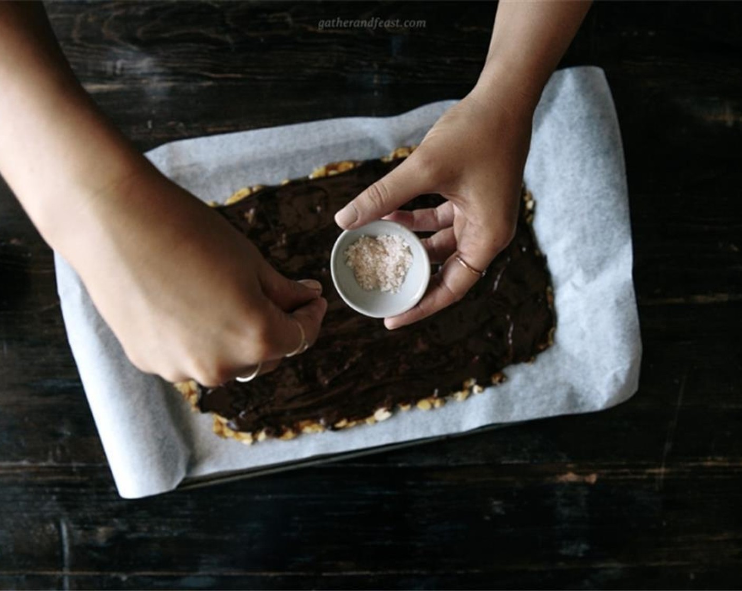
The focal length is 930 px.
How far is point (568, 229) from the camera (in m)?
0.660
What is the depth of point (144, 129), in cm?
67.2
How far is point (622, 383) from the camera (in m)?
0.649
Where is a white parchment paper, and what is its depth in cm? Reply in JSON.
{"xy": [527, 393], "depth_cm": 65.9}
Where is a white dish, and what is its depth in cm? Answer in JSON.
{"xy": [376, 296], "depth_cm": 58.2}
